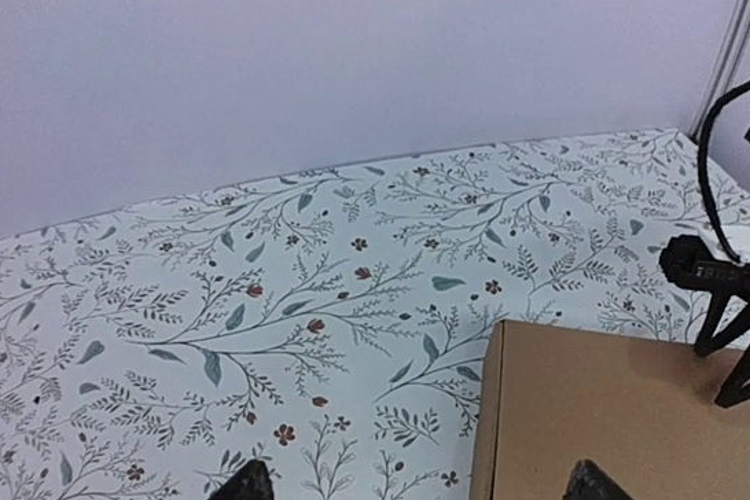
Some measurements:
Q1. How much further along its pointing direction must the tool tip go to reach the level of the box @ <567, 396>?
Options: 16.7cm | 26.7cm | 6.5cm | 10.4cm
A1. 16.7cm

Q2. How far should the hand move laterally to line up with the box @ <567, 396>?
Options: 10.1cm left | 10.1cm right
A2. 10.1cm right

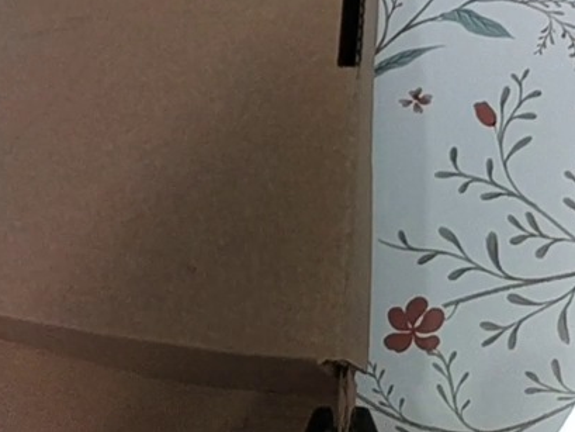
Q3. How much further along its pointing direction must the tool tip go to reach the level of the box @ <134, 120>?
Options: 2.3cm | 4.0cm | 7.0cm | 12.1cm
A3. 4.0cm

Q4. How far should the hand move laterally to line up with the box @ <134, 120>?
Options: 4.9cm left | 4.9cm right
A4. 4.9cm left

